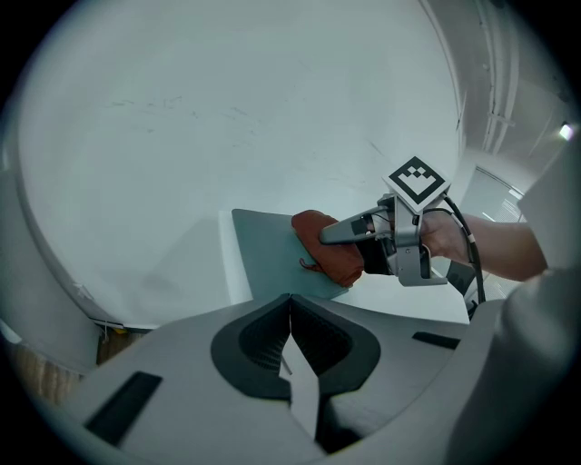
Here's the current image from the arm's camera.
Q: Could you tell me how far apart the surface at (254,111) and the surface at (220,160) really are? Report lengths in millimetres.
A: 128
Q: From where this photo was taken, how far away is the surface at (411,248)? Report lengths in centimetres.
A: 13.2
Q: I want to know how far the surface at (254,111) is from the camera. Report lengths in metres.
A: 0.226
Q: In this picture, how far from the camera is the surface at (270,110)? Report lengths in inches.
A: 9.4
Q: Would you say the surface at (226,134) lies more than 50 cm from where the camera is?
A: no
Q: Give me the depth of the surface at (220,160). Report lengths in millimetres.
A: 254
